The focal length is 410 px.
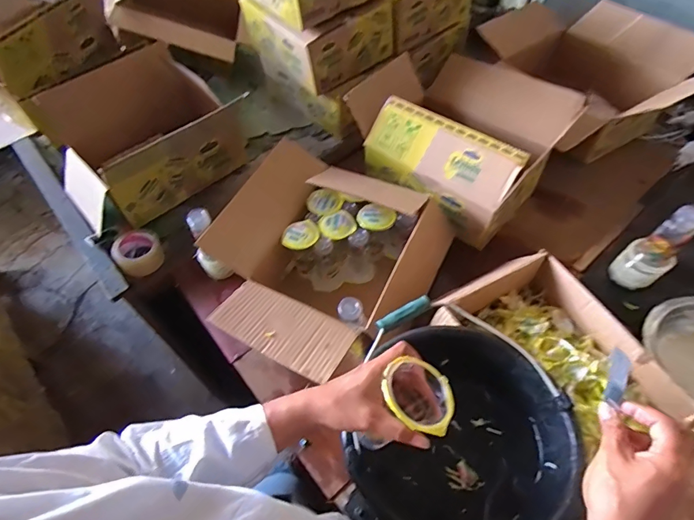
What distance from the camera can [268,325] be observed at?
0.666 meters

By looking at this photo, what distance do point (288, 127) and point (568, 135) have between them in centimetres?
69.6

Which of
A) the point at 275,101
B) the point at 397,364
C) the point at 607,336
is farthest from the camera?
the point at 275,101

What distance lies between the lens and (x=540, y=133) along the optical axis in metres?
0.966

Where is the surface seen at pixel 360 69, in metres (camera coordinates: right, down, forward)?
(0.029, -0.466, 0.998)

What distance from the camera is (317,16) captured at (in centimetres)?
86.1

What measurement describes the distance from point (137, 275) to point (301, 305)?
0.402 meters

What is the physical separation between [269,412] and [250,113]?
99.0cm

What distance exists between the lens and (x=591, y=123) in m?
0.920

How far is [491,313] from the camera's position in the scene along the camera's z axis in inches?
30.62

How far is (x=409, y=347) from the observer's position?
1.458 ft

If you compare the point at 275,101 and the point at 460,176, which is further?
the point at 275,101

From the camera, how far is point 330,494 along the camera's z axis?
2.174 ft

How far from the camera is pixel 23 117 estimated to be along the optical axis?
941 millimetres

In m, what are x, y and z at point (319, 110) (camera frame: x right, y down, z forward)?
(-0.080, -0.412, 1.117)

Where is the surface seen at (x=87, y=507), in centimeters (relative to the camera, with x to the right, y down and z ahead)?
(-14.4, 13.7, 21.4)

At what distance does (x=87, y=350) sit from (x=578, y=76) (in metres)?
1.903

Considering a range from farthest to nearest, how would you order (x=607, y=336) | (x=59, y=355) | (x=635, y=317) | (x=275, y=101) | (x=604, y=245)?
(x=59, y=355) > (x=275, y=101) > (x=604, y=245) > (x=635, y=317) > (x=607, y=336)

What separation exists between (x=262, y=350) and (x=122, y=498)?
15.93 inches

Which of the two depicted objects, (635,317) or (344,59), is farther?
(344,59)

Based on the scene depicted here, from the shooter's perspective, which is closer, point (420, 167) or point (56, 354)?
point (420, 167)

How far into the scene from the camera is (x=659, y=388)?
0.652m

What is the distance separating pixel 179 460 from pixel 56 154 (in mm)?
1058
